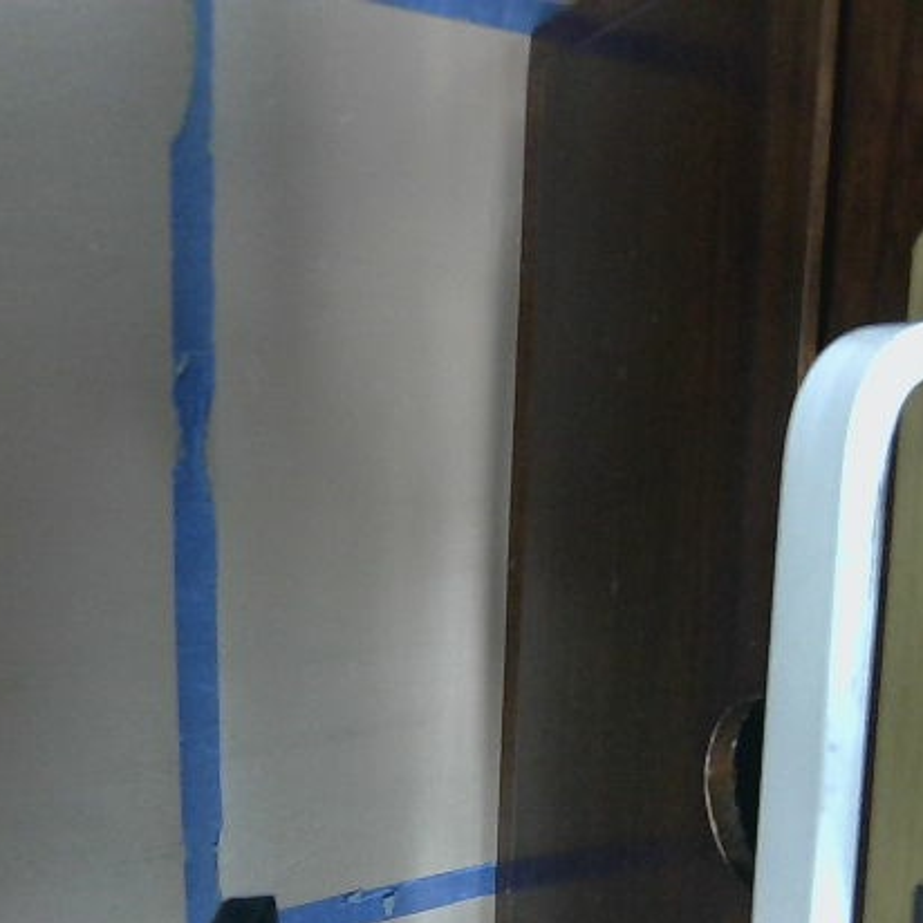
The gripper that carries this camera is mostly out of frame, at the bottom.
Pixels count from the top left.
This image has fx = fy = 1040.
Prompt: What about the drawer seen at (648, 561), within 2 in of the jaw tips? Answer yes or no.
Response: no

